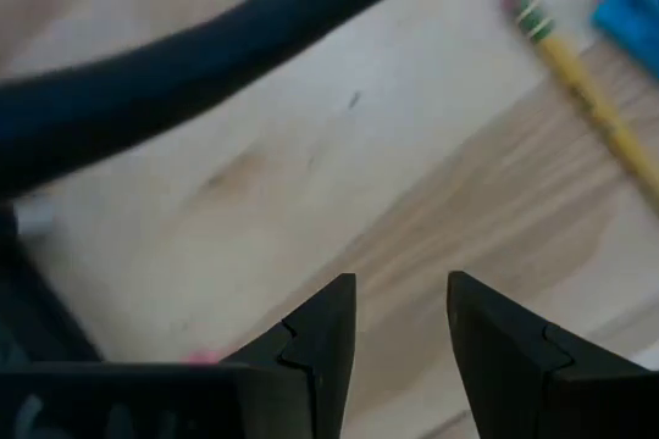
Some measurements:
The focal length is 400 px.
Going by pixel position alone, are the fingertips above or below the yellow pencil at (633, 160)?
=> below
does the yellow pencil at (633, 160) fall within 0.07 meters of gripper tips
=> no
